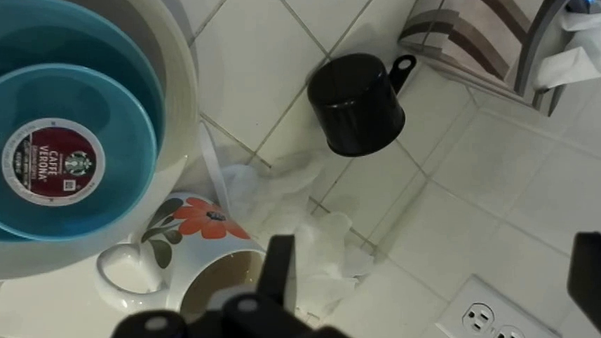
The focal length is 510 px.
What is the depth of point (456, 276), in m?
0.584
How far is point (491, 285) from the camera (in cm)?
56.0
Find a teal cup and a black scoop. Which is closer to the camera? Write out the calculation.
Teal cup: at (124, 106), depth ≈ 31.6 cm
Black scoop: at (355, 106), depth ≈ 43.0 cm
Comparison: 31.6 < 43.0
Closer to the camera: teal cup
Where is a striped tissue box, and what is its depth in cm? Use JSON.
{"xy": [482, 14], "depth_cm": 45.4}
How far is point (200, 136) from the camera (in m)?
0.424
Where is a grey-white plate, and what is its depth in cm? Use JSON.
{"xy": [184, 98], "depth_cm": 39.6}
